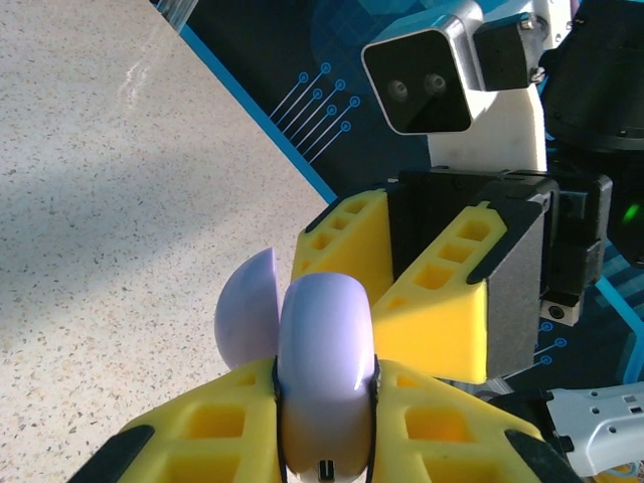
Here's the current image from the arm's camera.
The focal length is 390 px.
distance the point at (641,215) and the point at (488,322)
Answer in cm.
about 15.2 centimeters
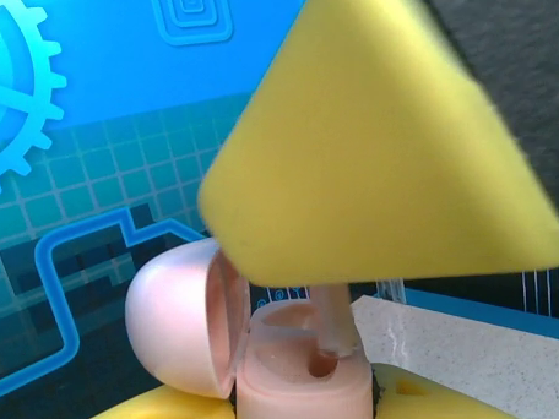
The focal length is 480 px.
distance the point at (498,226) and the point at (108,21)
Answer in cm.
about 62.6 centimeters
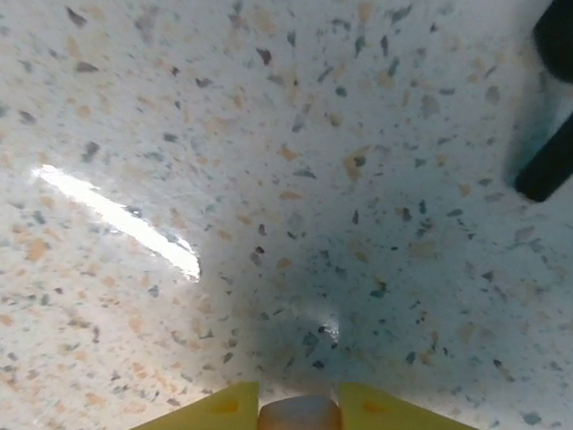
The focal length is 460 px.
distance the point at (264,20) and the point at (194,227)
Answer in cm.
about 3.8 centimeters
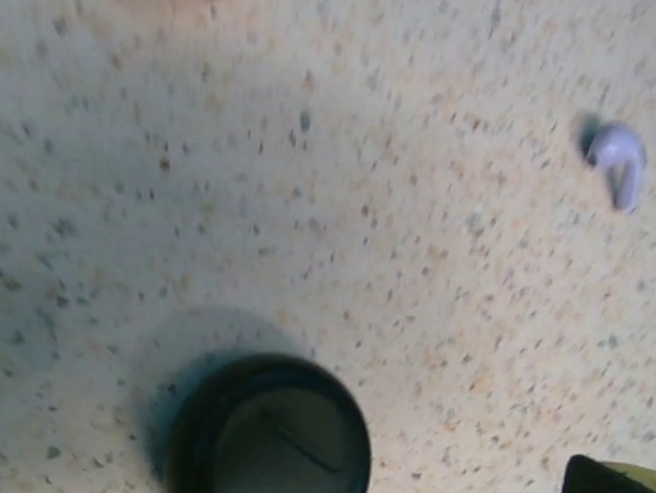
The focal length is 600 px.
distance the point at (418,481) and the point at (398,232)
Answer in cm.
about 7.0 centimeters
